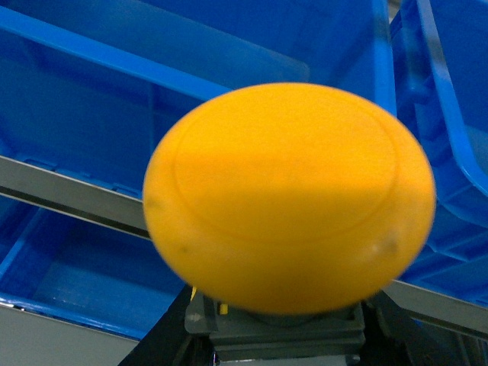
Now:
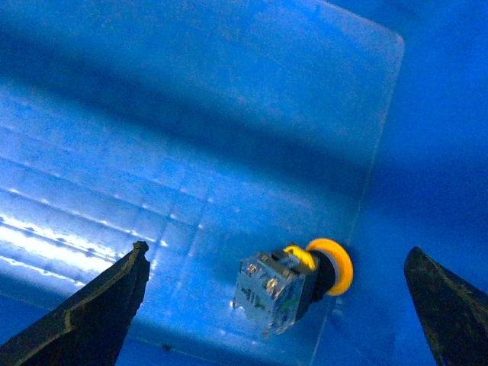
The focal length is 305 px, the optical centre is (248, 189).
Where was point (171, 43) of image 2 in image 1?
[181, 56]
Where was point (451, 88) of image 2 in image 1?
[329, 61]
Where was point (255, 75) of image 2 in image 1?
[230, 74]
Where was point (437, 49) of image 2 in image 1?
[322, 57]
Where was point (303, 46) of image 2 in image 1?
[255, 64]
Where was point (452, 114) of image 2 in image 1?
[330, 66]
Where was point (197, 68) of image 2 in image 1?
[197, 68]
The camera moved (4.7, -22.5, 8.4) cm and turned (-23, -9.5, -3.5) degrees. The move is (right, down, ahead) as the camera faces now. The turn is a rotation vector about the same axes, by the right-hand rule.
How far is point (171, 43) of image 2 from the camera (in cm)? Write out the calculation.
Match in image 1: (181, 56)
Lens distortion: small
Without the rotation = (181, 56) rotated by (23, 9.5, 3.5) degrees = (235, -130)
Shift in y = -130 − 43 = -173 px
Pixels from centre = -130 − 189 = -319 px
Depth = (focal length × move down − pixels from centre × move ahead) ÷ shift = (305 × (-22.5) − (-319) × 8.4) ÷ (-173) = (-6862.5 − (-2679.6)) ÷ (-173) = -4182.9 ÷ (-173) = 24.2 cm
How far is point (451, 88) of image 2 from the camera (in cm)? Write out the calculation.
Match in image 1: (329, 61)
Lens distortion: small
Without the rotation = (329, 61) rotated by (23, 9.5, 3.5) degrees = (441, -134)
Shift in y = -134 − 88 = -222 px
Pixels from centre = -134 − 189 = -323 px
Depth = (focal length × move down − pixels from centre × move ahead) ÷ shift = (305 × (-22.5) − (-323) × 8.4) ÷ (-222) = (-6862.5 − (-2713.2)) ÷ (-222) = -4149.3 ÷ (-222) = 18.7 cm
